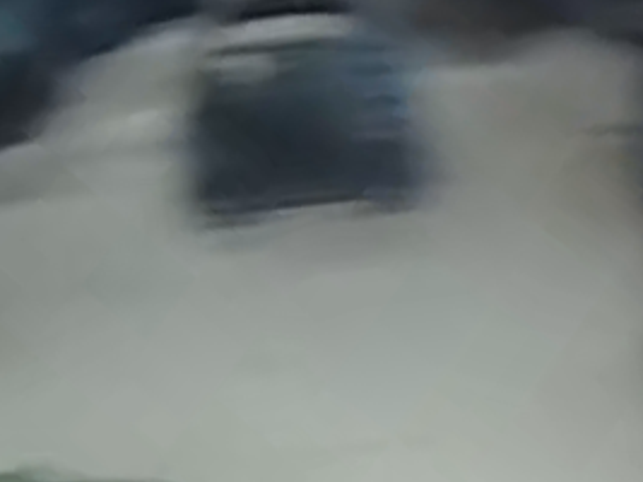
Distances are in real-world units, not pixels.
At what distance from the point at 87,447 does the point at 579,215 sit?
0.150 meters

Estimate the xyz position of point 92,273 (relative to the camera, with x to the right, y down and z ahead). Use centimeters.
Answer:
(-6.2, 0.9, 43.7)

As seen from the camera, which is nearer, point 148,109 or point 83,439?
point 83,439

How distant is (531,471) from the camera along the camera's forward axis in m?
0.393

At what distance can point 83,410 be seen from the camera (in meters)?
0.416

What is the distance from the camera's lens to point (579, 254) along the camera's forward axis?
439 millimetres

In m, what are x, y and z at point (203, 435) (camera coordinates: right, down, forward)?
(-0.030, 0.049, 0.409)

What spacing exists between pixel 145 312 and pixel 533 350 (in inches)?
4.05

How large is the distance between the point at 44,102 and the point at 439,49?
0.121 m

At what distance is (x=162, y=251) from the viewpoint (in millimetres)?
443

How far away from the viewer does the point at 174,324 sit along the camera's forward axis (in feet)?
1.404

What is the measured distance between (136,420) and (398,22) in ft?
0.518

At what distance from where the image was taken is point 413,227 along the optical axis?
1.472ft

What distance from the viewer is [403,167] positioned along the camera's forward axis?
1.503ft

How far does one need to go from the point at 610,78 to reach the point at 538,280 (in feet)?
0.261

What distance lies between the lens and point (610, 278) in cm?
43.0

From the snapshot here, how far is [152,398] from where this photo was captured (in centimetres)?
41.7

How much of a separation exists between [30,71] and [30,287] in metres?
0.073

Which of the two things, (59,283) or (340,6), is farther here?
(340,6)

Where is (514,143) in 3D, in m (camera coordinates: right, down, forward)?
(0.057, -0.029, 0.478)
